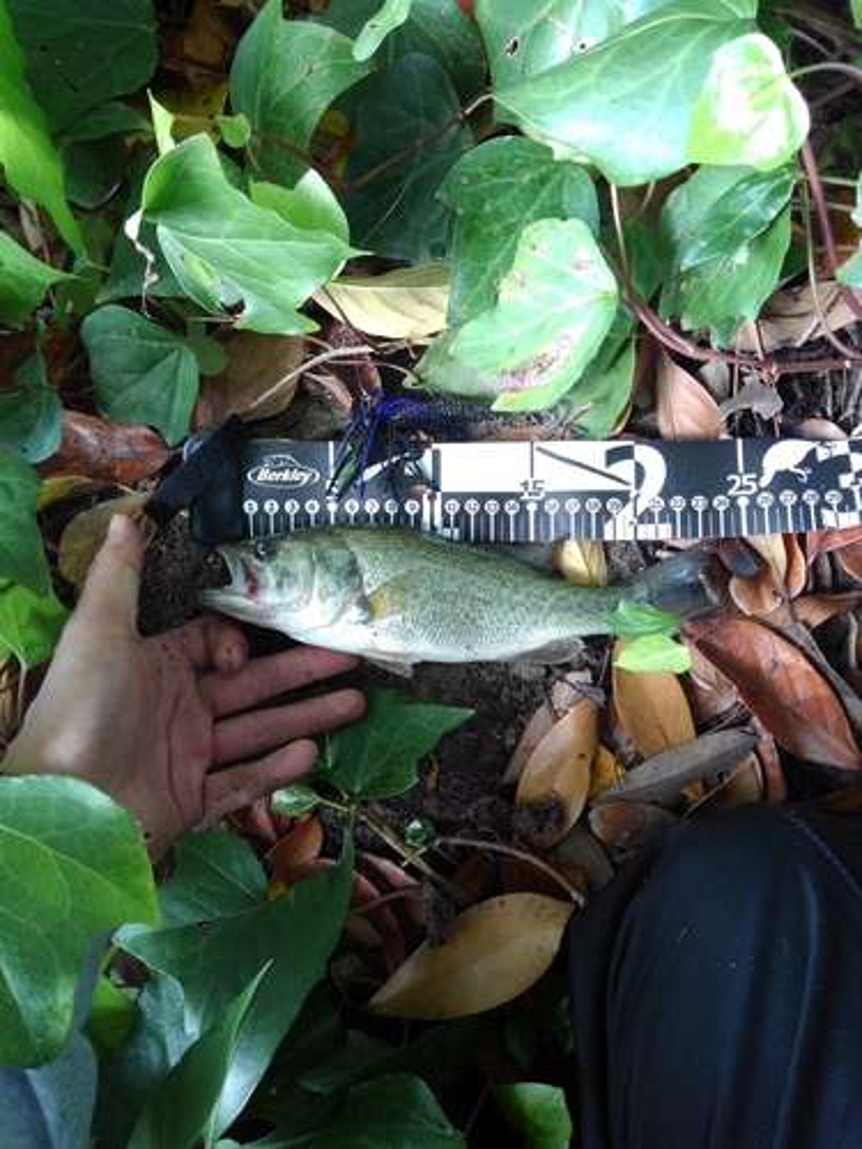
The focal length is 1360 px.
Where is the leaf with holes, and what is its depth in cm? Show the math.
Pixel: (543, 315)
Edge pixels: (499, 407), (585, 224)
Apparent size = sqrt((585 - 499)^2 + (407 - 224)^2) = 202 px
Physical size: about 8.5 cm
Depth = focal length * physical size / apparent size = 1360 * 8.5 / 202 = 57.2 cm
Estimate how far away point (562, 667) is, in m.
0.708
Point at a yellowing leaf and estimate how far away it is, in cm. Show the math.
Pixel: (476, 961)
Edge pixels: (371, 1012), (571, 908)
Apparent size = sqrt((571 - 371)^2 + (1012 - 908)^2) = 225 px
Physical size: about 11.0 cm
Depth = focal length * physical size / apparent size = 1360 * 11.0 / 225 = 66.5 cm
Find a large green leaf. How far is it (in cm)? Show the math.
Pixel: (240, 961)
Edge pixels: (214, 1127), (348, 839)
Apparent size = sqrt((348 - 214)^2 + (1127 - 839)^2) = 318 px
Physical size: about 13.7 cm
Depth = focal length * physical size / apparent size = 1360 * 13.7 / 318 = 58.6 cm
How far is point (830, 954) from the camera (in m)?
0.560
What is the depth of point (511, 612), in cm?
68.4
